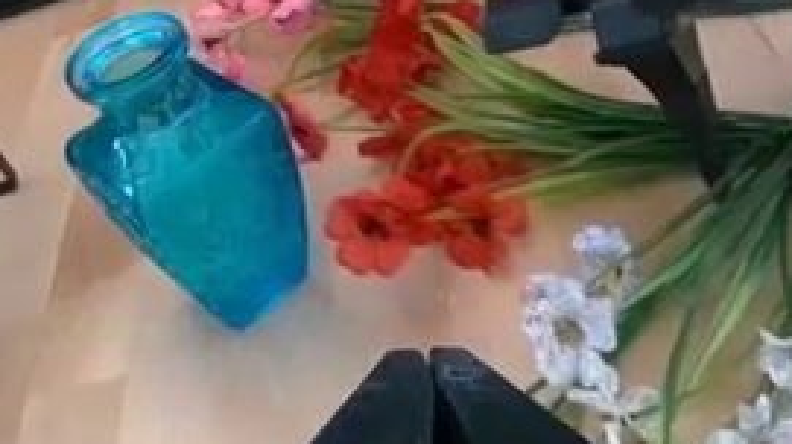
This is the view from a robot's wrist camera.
What width must the gripper clear to close on the blue vase, in cm? Return JSON.
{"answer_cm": 7.2}
